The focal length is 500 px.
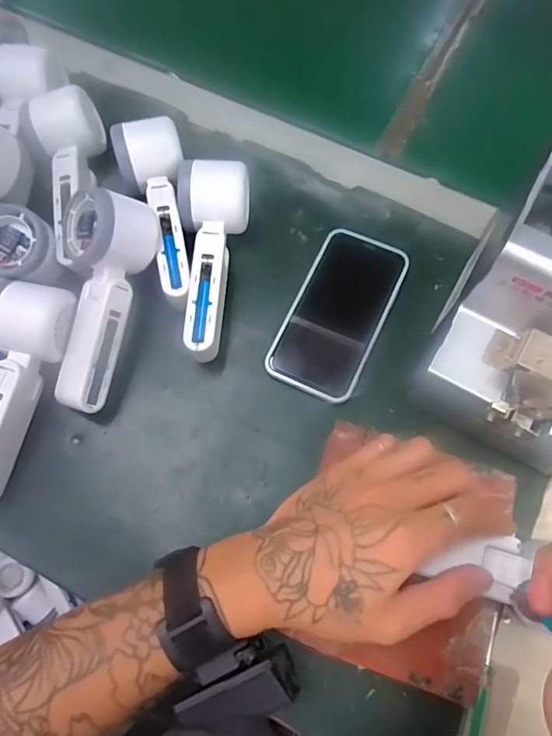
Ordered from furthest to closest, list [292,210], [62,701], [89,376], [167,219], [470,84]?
[470,84], [292,210], [167,219], [89,376], [62,701]

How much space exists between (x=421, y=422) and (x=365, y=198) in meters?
0.20

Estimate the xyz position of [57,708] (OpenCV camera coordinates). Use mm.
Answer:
(-118, 183, 270)

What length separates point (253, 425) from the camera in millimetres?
392

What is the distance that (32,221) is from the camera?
0.38m

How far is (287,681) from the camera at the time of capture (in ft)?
0.94

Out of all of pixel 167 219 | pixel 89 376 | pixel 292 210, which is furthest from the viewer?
pixel 292 210

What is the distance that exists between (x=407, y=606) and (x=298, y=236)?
30.5cm

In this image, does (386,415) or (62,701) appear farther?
(386,415)

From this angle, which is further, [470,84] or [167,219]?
[470,84]

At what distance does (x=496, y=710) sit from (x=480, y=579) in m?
0.12

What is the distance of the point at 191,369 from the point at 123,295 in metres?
0.08

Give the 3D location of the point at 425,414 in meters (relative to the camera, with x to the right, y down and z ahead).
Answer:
(0.119, 0.037, 0.397)

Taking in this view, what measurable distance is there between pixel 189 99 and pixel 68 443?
34.0cm

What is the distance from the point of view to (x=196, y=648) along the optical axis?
277 millimetres

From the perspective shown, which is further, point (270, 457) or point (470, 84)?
point (470, 84)

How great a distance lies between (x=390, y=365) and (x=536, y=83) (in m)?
0.43

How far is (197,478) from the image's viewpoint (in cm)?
38.4

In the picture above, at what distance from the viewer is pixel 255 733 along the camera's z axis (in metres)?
0.48

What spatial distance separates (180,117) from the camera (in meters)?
0.47

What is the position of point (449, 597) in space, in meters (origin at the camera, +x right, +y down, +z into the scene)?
(0.098, 0.129, 0.281)

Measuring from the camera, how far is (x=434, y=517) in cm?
27.6

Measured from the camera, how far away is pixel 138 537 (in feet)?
1.21
